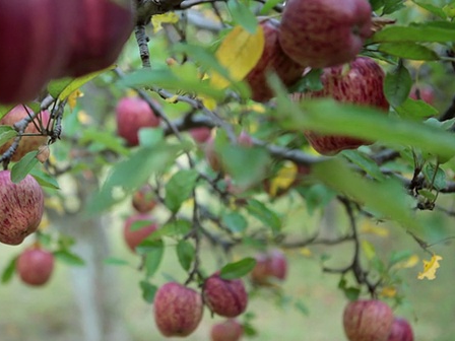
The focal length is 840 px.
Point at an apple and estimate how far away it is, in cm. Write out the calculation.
Position in the image: (347, 92)
Opposite edges: (319, 152), (370, 59)
Apparent span = √((370 − 319)² + (152 − 59)²) = 106 px
Physical span ≈ 8.3 cm
Distance = focal length × physical span / apparent span = 840 × 8.3 / 106 = 65.8 cm
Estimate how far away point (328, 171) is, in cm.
45.8
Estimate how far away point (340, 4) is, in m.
0.58
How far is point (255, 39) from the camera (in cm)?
58.9
